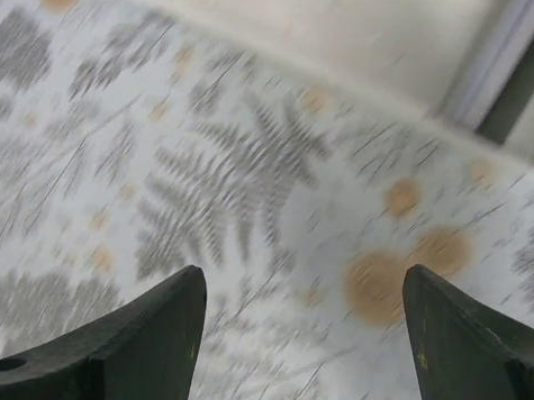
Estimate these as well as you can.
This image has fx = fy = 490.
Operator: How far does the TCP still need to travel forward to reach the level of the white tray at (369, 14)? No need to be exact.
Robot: about 8 inches
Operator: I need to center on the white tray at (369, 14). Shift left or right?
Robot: right
